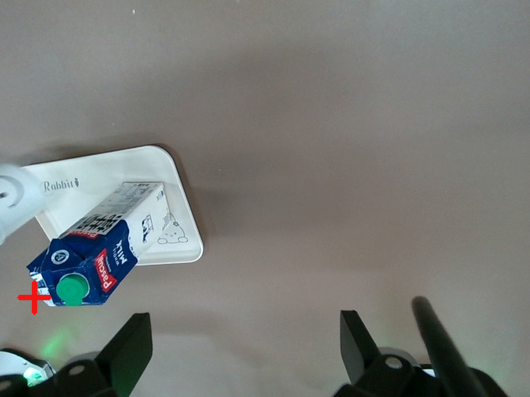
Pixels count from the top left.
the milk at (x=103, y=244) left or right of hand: left
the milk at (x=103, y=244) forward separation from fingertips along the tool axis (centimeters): 21.5
